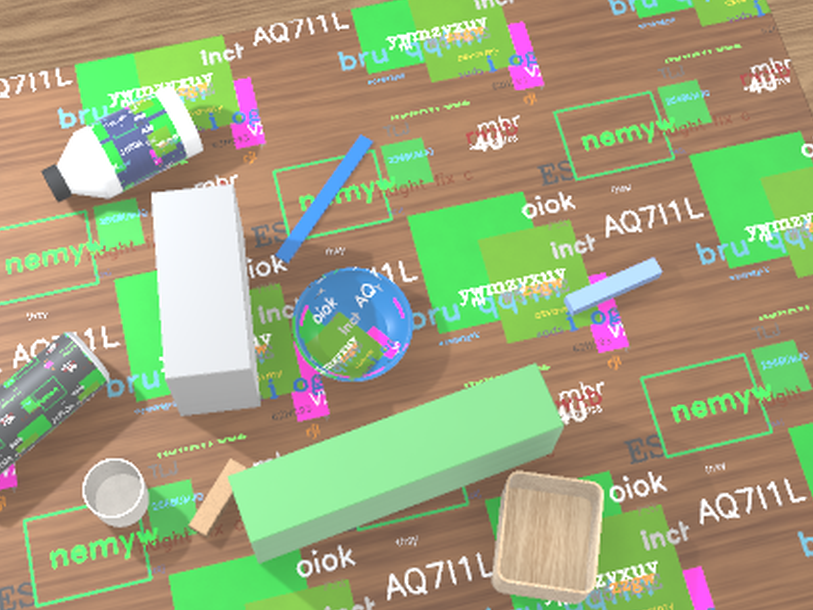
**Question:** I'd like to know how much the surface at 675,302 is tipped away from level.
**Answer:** 0°

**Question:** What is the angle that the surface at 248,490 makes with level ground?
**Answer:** 0°

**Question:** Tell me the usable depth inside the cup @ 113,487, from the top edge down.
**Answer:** 3.8 cm

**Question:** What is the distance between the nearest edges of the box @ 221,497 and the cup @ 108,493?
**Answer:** 3.7 cm

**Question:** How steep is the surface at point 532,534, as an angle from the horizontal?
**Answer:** 0°

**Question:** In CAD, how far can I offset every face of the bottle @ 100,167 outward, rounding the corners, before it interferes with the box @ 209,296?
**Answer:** 4.9 cm

